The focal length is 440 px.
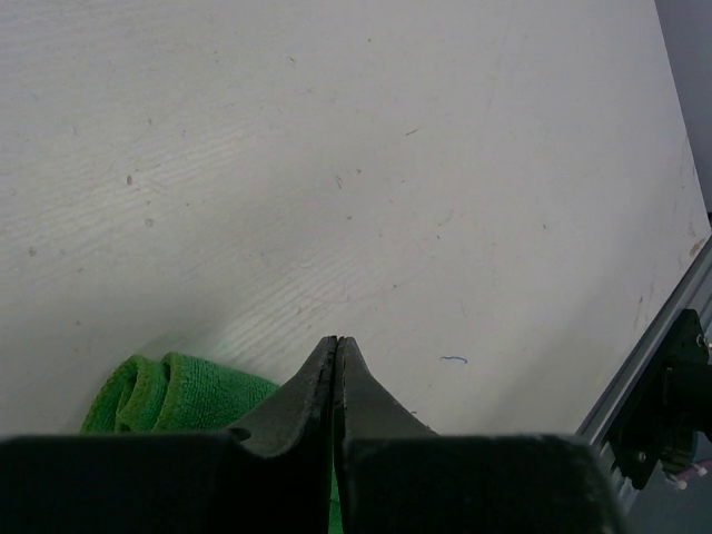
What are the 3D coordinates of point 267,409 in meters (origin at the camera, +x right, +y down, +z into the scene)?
(-0.019, 0.027, 0.085)

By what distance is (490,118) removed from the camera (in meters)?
0.305

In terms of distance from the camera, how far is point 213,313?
19.6cm

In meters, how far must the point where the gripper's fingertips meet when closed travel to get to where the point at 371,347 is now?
0.097

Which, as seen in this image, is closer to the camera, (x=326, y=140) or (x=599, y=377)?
(x=326, y=140)

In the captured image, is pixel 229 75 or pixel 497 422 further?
pixel 497 422

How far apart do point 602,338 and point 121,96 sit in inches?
15.52

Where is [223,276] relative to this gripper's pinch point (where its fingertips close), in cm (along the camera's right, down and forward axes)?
(-5.6, -2.2, 5.0)

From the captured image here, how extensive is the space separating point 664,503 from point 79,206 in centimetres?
56.2

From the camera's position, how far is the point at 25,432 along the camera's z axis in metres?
0.157

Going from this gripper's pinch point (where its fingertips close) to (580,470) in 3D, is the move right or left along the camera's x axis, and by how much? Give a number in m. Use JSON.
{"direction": "right", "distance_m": 0.024}

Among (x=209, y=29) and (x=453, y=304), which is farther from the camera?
(x=453, y=304)

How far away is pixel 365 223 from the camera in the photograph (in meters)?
0.243

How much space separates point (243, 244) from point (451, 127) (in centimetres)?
16.1

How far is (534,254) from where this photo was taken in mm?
328

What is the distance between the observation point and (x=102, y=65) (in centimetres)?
17.4

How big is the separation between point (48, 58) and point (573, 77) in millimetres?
371

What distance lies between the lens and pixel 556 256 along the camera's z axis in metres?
0.345

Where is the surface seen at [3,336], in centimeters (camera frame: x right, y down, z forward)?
(-12.9, 2.4, 15.4)

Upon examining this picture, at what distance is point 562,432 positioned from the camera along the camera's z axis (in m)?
0.344

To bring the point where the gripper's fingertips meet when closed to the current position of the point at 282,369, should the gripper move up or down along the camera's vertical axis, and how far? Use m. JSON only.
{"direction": "down", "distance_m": 0.024}

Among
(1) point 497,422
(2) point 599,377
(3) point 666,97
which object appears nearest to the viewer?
(1) point 497,422

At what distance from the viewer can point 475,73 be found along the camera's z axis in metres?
0.298

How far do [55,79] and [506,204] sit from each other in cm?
26.8

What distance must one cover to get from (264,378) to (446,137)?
0.611 ft

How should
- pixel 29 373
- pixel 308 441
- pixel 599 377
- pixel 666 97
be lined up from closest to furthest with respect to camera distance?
pixel 308 441 → pixel 29 373 → pixel 599 377 → pixel 666 97

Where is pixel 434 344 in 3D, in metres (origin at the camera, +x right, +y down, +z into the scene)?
(0.044, 0.046, 0.270)
